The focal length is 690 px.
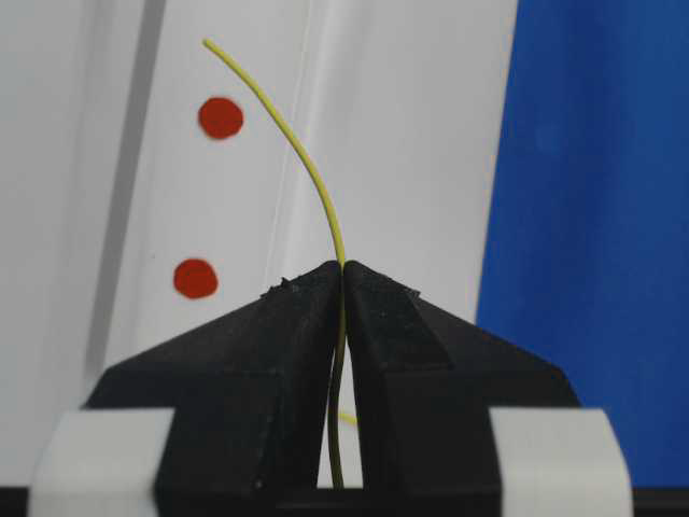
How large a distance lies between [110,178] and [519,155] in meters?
0.17

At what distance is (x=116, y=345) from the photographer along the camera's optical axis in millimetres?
259

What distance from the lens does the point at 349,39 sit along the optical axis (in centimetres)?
28.4

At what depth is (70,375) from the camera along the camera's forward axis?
0.27 meters

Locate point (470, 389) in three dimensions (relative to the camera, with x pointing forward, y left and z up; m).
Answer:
(0.074, -0.015, -0.015)

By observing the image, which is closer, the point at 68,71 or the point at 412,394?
the point at 412,394

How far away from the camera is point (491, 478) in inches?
2.47

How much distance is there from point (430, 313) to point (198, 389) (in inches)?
1.85

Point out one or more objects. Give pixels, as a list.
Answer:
- solder [298,149]

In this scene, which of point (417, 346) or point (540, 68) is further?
point (540, 68)

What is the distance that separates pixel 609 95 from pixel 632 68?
0.048ft

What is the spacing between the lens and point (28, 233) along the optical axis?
273 millimetres

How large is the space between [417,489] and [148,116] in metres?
0.22

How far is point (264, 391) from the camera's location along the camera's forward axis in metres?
0.07

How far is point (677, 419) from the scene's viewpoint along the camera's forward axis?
0.28m

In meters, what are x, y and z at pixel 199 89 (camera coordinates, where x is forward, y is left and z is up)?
(0.256, 0.050, 0.061)

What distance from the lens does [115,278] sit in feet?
0.91
